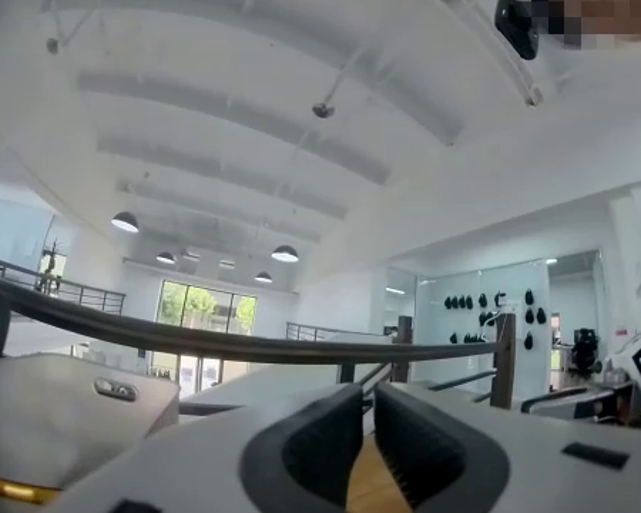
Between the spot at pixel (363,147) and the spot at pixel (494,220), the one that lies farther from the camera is the spot at pixel (363,147).
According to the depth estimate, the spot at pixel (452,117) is 2.2 metres from the camera.
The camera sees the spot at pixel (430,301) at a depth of 4.4 metres.
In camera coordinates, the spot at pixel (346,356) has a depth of 0.7 metres.
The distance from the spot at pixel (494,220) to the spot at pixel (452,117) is 1.5 metres.
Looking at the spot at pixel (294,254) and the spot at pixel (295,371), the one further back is the spot at pixel (294,254).
